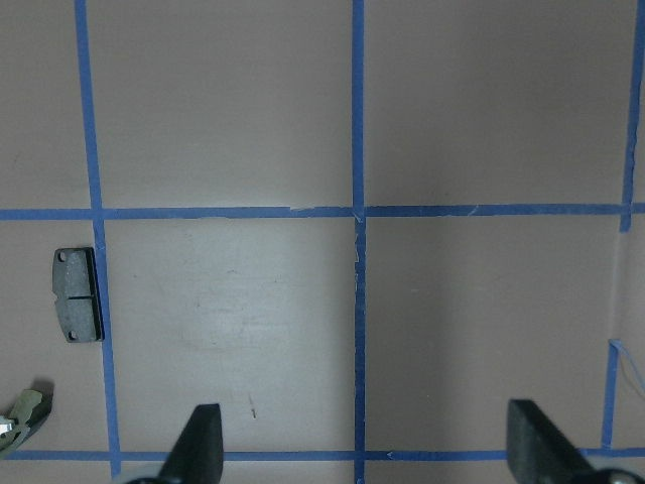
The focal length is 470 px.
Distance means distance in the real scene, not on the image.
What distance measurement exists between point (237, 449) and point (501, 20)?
0.465m

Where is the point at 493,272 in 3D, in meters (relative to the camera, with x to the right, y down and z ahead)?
(0.156, 0.027, 0.434)

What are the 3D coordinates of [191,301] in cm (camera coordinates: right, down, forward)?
(-12.5, 5.5, 44.0)

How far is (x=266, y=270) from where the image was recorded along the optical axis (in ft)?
1.429

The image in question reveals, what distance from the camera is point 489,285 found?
0.436 metres

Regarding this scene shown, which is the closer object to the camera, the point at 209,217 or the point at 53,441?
the point at 209,217

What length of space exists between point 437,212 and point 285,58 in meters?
0.192

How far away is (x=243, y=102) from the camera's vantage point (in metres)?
0.415

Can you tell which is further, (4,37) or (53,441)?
(53,441)

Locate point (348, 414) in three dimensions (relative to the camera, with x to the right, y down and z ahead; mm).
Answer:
(22, 166, 454)

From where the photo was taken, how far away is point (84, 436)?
0.459m

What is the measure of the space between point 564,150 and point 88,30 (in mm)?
435

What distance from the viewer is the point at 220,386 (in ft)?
1.480

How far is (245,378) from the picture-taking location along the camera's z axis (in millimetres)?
450

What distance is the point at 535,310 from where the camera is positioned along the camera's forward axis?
1.438 feet

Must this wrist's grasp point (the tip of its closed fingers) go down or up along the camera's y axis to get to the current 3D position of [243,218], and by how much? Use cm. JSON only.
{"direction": "up", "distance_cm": 8.1}

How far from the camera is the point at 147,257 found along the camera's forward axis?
43.5cm

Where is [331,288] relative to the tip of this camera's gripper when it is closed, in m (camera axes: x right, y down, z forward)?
(-0.007, -0.015, 0.277)

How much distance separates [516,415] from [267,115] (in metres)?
0.342

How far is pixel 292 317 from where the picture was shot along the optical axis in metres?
0.441

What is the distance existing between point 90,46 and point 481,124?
1.155ft

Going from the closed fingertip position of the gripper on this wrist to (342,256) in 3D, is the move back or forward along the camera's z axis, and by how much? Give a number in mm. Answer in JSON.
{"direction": "forward", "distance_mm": 273}

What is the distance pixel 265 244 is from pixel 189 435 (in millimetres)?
313

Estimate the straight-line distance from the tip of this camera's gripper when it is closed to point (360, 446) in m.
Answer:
0.330

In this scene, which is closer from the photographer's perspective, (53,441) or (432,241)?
(432,241)
